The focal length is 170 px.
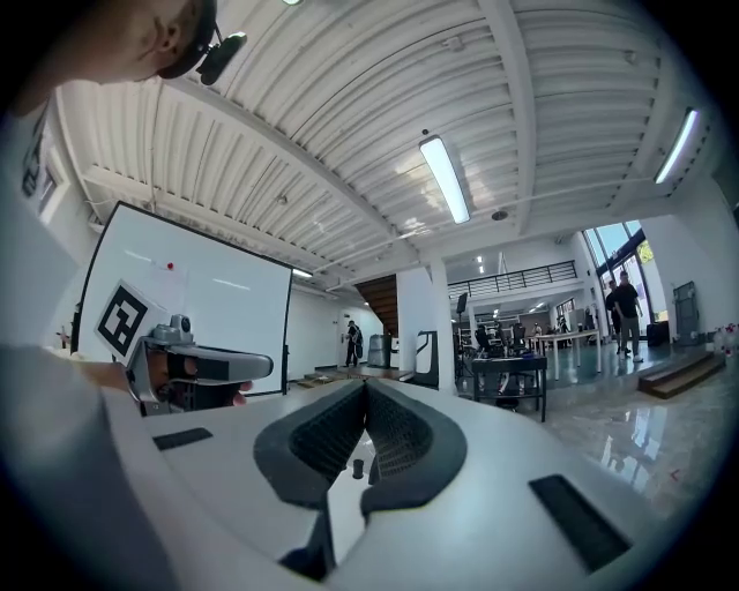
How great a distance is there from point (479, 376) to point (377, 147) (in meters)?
3.405

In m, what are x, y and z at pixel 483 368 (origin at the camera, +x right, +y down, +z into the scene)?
(1.577, 1.036, 2.044)

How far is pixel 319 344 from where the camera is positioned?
16.532 feet

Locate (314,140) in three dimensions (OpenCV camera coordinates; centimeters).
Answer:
(-51.1, -145.4, 129.5)

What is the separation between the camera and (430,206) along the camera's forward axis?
2.176 m

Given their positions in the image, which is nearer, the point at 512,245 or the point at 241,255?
the point at 241,255

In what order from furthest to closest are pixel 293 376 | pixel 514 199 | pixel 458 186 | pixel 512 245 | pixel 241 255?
pixel 293 376
pixel 512 245
pixel 514 199
pixel 458 186
pixel 241 255

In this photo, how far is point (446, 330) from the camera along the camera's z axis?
2.787 metres

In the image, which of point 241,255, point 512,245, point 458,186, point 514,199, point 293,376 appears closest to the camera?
point 241,255

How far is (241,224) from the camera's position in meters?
2.360

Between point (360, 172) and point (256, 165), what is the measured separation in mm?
1167

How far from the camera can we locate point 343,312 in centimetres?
579.7

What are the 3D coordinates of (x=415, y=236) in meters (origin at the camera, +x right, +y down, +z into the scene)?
(0.810, -1.011, 2.912)

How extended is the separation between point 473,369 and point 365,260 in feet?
9.657

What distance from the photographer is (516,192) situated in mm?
1682

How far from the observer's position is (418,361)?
10.922 feet

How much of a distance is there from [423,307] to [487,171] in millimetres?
3422

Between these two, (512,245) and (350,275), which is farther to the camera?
(350,275)

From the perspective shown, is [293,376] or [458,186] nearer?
[458,186]

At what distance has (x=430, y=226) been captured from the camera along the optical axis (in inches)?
90.50

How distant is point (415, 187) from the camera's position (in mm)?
1888

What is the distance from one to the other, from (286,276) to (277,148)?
1.185 metres

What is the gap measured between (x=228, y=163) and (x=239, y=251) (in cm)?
141.1
